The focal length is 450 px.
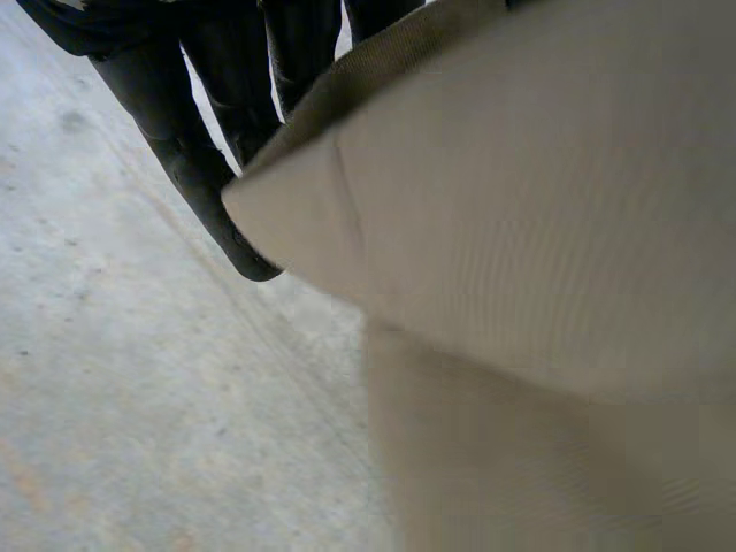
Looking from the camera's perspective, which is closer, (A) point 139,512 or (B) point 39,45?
(A) point 139,512

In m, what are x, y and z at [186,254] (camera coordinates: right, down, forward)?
(-0.281, -0.039, 0.696)

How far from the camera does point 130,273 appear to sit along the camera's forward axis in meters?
0.67

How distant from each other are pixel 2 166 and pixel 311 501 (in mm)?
685

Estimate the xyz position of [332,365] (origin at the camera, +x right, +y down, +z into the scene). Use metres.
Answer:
(-0.055, 0.131, 0.694)

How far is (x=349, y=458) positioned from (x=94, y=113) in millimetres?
686

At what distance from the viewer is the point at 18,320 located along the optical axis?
0.62 meters

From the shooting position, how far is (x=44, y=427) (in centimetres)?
58.5

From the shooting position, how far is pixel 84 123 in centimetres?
72.8

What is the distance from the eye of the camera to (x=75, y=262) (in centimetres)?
66.0

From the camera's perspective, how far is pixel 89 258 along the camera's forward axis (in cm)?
66.6

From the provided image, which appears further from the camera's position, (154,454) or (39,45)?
(39,45)

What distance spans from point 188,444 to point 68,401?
168 millimetres

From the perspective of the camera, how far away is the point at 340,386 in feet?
2.25

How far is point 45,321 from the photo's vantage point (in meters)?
0.63

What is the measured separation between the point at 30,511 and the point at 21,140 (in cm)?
54.1

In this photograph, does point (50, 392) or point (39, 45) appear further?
point (39, 45)

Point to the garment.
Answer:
(551, 230)
